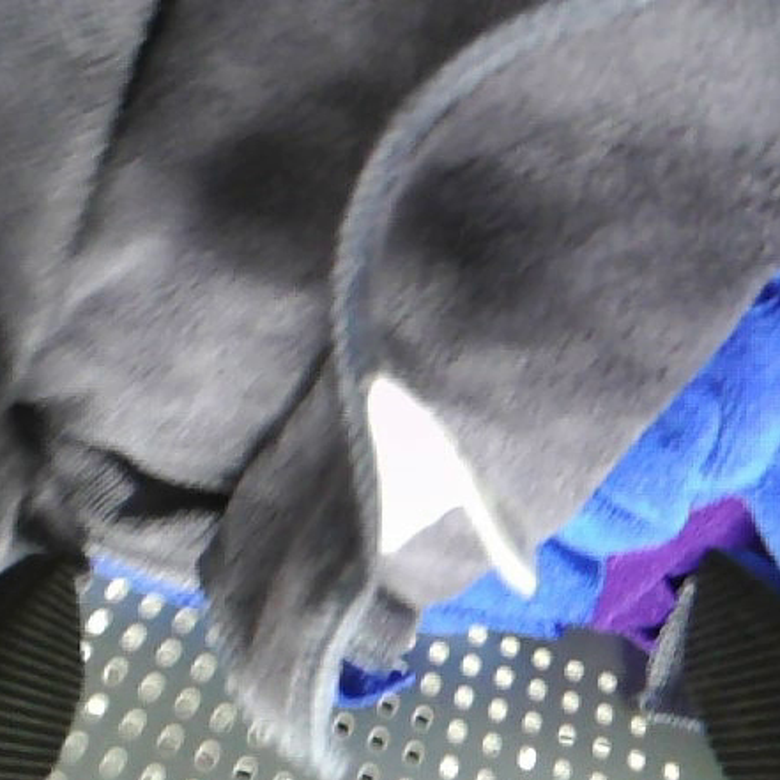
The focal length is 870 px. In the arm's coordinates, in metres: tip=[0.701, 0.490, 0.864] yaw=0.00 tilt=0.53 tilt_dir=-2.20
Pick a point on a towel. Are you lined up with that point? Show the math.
Towel: pixel (177, 266)
Where the gripper would land: (383, 615)
Offset right in the picture ~ -0.053 m
Offset up in the picture ~ 0.014 m
Picture right, in the arm's axes = (cos(yaw), sin(yaw)) = (cos(0.00), sin(0.00)) = (1.000, 0.000)
Picture up, in the arm's axes = (-sin(yaw), cos(yaw)) = (0.000, 1.000)
Move = offset right * picture right + offset up * picture up = -0.053 * (1.000, 0.000) + 0.014 * (0.000, 1.000) = (-0.053, 0.014) m
Target = tip + move = (0.701, 0.490) + (-0.053, 0.014) = (0.648, 0.504) m
Distance to move = sqrt((-0.053)**2 + 0.014**2) = 0.055 m
Lined up (within 0.02 m)? 0.055 >= 0.02, so no
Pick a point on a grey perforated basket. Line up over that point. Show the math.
Grey perforated basket: pixel (529, 763)
Where the gripper would land: (383, 615)
Offset right in the picture ~ 0.030 m
Offset up in the picture ~ -0.140 m
Picture right, in the arm's axes = (cos(yaw), sin(yaw)) = (cos(0.00), sin(0.00)) = (1.000, 0.000)
Picture up, in the arm's axes = (-sin(yaw), cos(yaw)) = (0.000, 1.000)
Move = offset right * picture right + offset up * picture up = 0.030 * (1.000, 0.000) + (-0.140) * (0.000, 1.000) = (0.030, -0.140) m
Target = tip + move = (0.701, 0.490) + (0.030, -0.140) = (0.731, 0.350) m
Distance to move = sqrt(0.030**2 + (-0.140)**2) = 0.143 m
Already lined up (within 0.02 m)? 0.143 >= 0.02, so no
